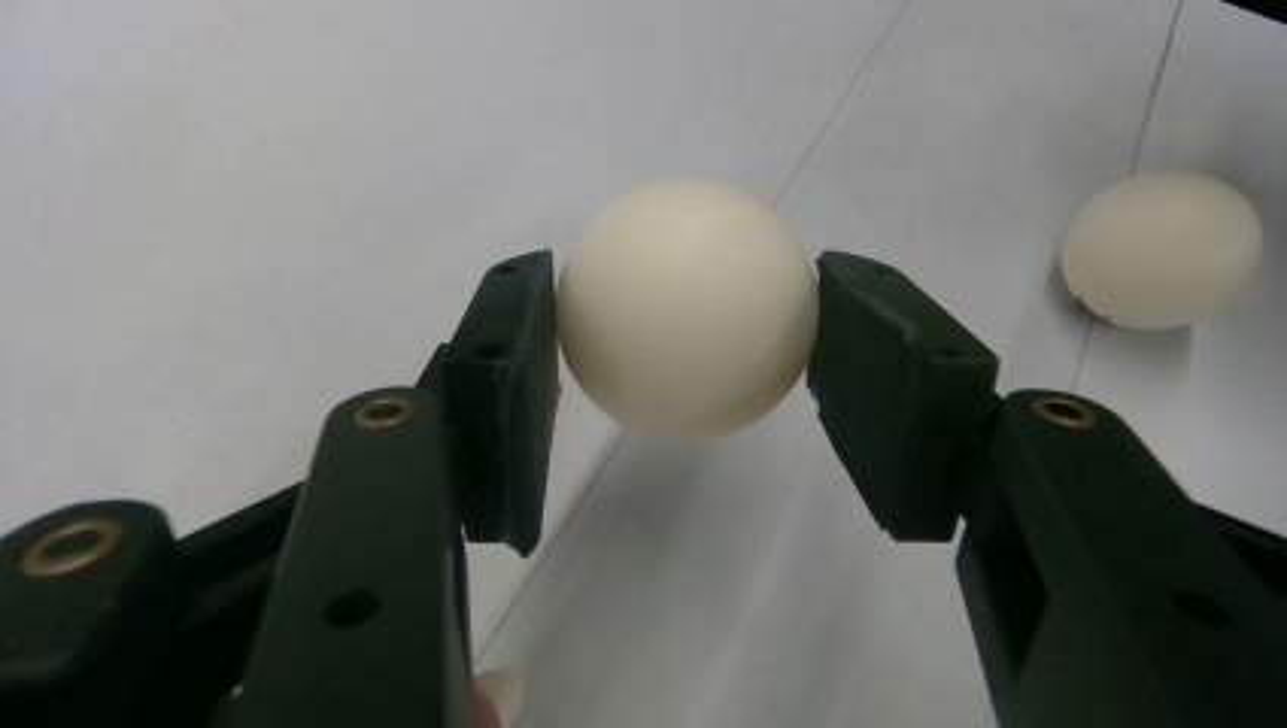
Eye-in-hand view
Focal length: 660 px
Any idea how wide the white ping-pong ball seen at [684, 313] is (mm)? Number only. 35
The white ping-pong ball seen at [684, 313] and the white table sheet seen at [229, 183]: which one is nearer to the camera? white ping-pong ball
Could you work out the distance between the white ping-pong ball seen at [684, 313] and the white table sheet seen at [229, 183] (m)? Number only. 0.152
